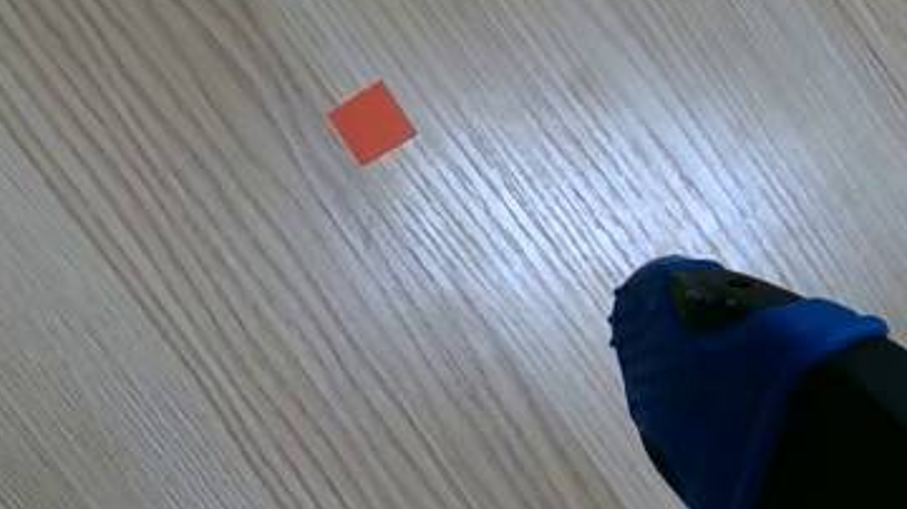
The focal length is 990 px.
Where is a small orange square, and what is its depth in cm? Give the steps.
Position in the image: (371, 124)
Edges: (354, 96), (389, 151)
Apparent size = sqrt((389 - 354)^2 + (151 - 96)^2) = 65 px
Actual size: about 1.9 cm
Distance = focal length * actual size / apparent size = 990 * 1.9 / 65 = 28.9 cm
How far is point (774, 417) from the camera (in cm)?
8.6
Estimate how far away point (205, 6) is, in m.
0.285
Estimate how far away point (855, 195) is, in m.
0.326
